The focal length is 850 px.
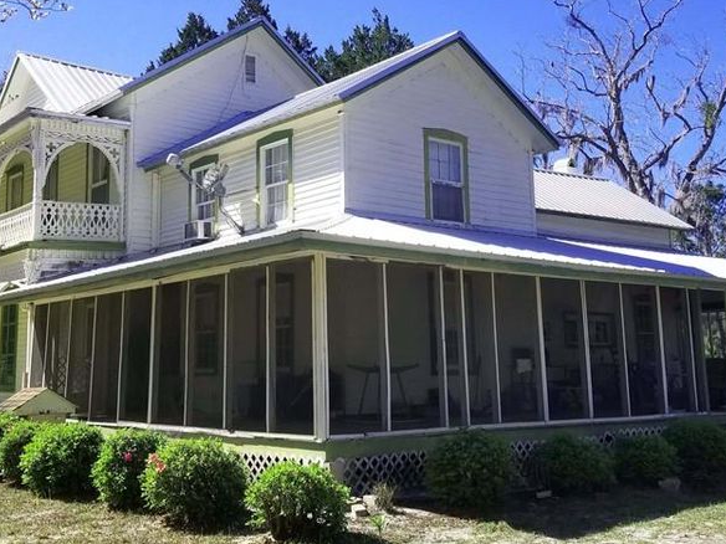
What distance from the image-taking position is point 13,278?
19.1m

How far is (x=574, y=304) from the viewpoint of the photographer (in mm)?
13887

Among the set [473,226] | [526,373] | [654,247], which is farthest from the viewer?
[654,247]

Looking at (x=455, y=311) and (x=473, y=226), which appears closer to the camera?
(x=455, y=311)

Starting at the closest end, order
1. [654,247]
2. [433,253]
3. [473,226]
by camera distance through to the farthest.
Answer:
[433,253], [473,226], [654,247]

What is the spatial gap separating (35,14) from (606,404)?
10.6 meters

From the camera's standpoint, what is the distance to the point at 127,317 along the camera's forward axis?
14.7m

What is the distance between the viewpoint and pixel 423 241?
1181 cm

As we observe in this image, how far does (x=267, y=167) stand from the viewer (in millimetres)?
16739

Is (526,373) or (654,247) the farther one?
(654,247)

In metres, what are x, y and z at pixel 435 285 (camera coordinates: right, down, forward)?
(1.09, 0.19, 12.82)

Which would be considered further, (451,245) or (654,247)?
(654,247)

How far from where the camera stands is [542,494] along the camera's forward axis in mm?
11332

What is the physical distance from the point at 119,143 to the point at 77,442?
31.3 feet

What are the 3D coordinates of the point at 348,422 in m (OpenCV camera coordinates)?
(-0.20, 2.06, 11.74)

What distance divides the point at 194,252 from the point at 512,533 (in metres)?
5.87

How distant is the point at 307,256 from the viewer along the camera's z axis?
11.1 m

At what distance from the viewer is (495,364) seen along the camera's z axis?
12599 millimetres

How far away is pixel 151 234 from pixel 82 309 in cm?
312

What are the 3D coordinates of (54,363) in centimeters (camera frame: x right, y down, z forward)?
(-646, 190, 1773)

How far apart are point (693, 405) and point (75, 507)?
35.0 ft

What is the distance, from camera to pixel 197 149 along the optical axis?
1828 cm

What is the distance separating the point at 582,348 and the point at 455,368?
2164 mm
